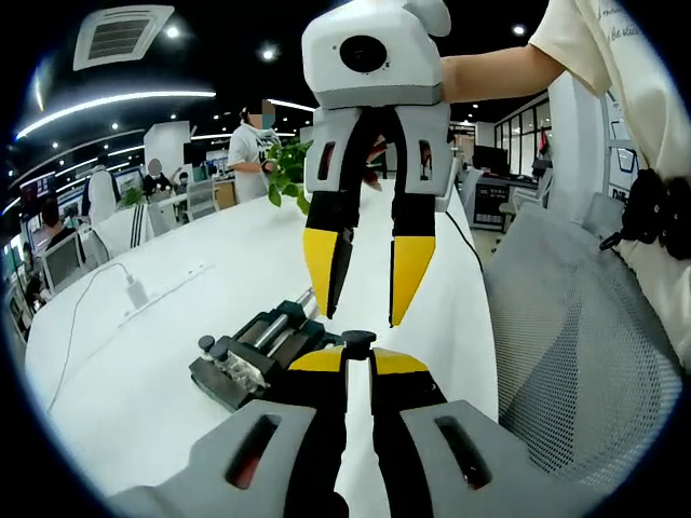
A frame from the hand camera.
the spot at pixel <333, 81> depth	100 millimetres
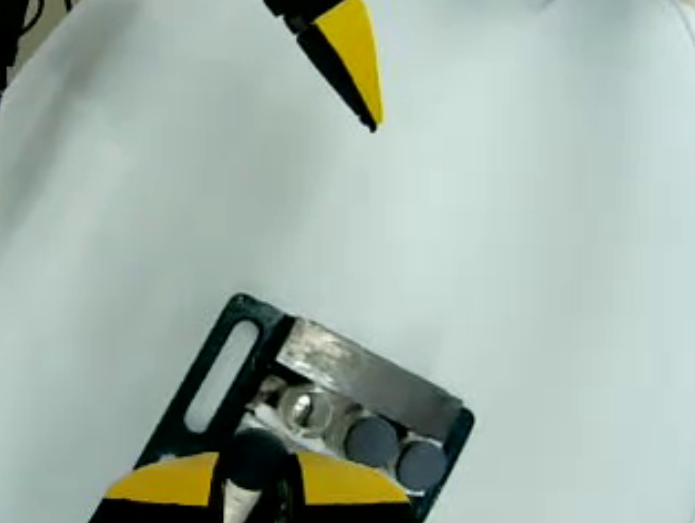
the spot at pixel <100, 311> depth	200 millimetres
